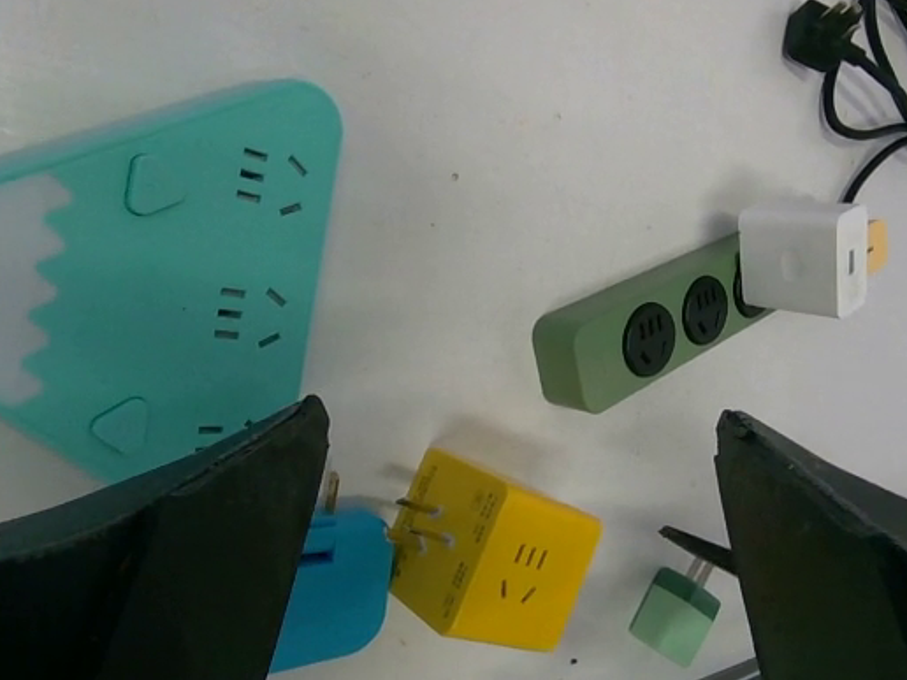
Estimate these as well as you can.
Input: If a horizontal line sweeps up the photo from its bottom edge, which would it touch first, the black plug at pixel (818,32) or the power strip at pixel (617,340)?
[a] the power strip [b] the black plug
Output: a
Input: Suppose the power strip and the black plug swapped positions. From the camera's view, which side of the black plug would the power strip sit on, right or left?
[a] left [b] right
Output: b
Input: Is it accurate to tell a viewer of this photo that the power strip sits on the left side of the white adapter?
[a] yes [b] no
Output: a
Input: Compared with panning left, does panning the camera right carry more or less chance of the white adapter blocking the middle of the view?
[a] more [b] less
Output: a
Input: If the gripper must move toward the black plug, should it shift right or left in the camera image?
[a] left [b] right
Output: b
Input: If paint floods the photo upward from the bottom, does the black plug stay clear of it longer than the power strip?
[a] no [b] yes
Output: b
